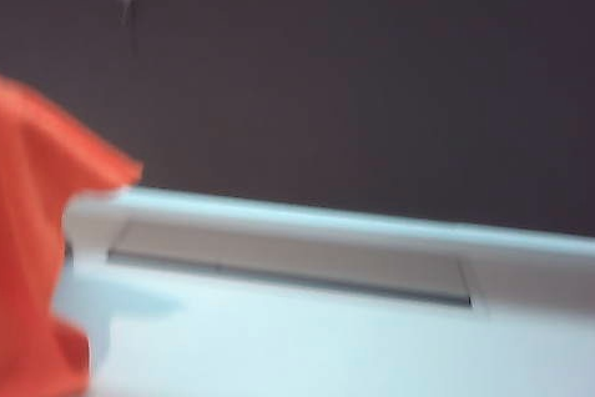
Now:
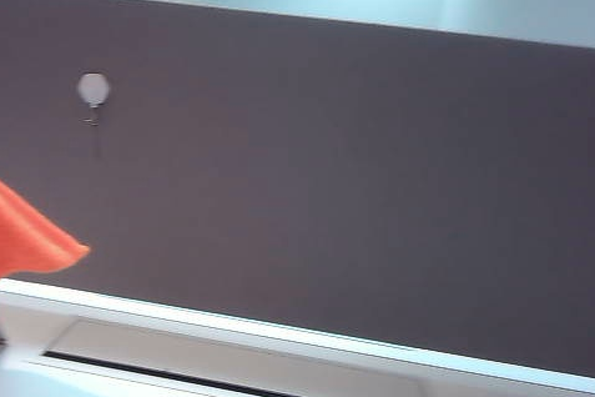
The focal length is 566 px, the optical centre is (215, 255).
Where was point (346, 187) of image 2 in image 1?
[390, 72]
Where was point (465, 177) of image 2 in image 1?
[517, 54]
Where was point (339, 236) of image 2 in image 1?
[383, 123]
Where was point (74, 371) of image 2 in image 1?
[137, 273]
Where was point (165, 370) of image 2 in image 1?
[218, 264]
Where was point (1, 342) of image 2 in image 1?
[70, 251]
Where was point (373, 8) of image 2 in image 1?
out of view
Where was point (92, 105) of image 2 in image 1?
[127, 0]
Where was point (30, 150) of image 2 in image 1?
[66, 53]
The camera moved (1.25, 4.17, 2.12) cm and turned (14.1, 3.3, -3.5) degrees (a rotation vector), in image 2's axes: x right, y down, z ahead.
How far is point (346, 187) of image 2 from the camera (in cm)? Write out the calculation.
Match in image 1: (390, 72)
Lens distortion: small
Corrected for the turn = (390, 72) rotated by (-14.1, -3.3, 3.5) degrees = (354, 228)
Disparity in y = 228 − 187 = 41 px
Pixels from centre = 228 − 255 = -27 px
Depth = (focal length × move down − pixels from centre × move ahead) ÷ disparity = (566 × 4.17 − (-27) × 2.12) ÷ 41 = (2360.22 − (-57.24)) ÷ 41 = 2417.46 ÷ 41 = 59.0 cm
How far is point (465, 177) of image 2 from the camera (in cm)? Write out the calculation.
Match in image 1: (517, 54)
Lens distortion: small
Corrected for the turn = (517, 54) rotated by (-14.1, -3.3, 3.5) degrees = (469, 220)
Disparity in y = 220 − 177 = 43 px
Pixels from centre = 220 − 255 = -35 px
Depth = (focal length × move down − pixels from centre × move ahead) ÷ disparity = (566 × 4.17 − (-35) × 2.12) ÷ 43 = (2360.22 − (-74.2)) ÷ 43 = 2434.42 ÷ 43 = 56.6 cm
